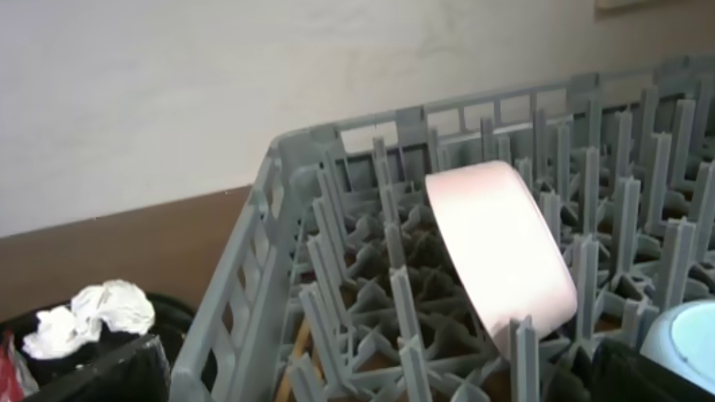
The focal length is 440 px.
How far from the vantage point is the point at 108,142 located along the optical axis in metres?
0.605

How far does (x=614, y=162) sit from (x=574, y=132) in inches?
3.06

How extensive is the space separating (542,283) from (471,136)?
0.277m

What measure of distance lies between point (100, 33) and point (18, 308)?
33.2 cm

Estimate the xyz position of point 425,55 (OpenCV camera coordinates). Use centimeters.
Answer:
(8.9, -18.9, 56.7)

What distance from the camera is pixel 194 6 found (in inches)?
20.90

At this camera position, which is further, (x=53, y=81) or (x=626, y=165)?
(x=53, y=81)

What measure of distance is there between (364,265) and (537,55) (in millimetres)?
390

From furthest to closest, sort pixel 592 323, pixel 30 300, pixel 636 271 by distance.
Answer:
pixel 30 300, pixel 636 271, pixel 592 323

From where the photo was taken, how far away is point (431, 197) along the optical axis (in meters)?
0.248

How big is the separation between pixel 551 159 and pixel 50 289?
1.893 ft

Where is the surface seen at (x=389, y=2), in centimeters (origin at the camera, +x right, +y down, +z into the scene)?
(4.0, -24.5, 53.5)

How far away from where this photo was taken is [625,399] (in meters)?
0.078

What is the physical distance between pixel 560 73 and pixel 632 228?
354 mm

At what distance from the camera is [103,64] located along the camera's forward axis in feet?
1.830

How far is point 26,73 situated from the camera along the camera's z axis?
55.9 centimetres

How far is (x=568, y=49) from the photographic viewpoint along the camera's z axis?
1.869 ft

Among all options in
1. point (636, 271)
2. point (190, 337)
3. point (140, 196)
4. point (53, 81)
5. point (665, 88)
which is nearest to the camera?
point (190, 337)

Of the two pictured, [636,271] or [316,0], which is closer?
[636,271]

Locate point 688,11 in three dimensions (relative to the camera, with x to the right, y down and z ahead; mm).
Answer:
(436, -249, 553)

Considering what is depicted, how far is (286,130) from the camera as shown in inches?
23.91

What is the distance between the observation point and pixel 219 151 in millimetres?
618

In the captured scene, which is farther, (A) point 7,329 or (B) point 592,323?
(A) point 7,329
